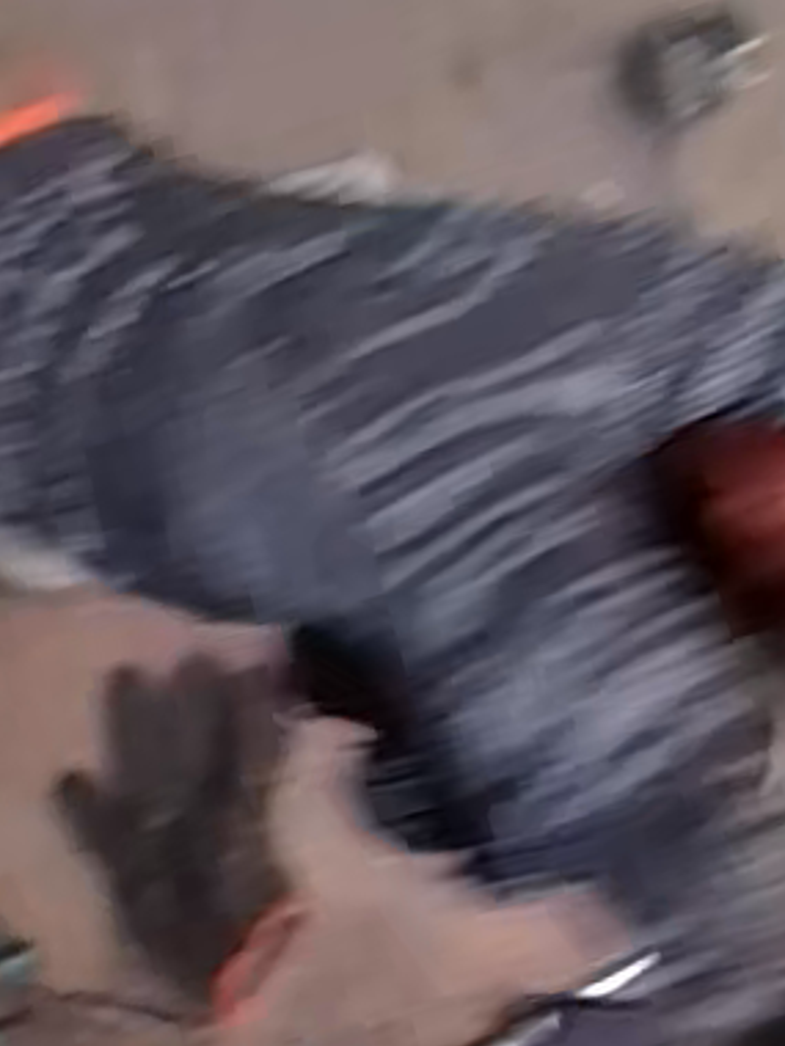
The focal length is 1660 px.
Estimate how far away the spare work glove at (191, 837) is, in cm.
72.2
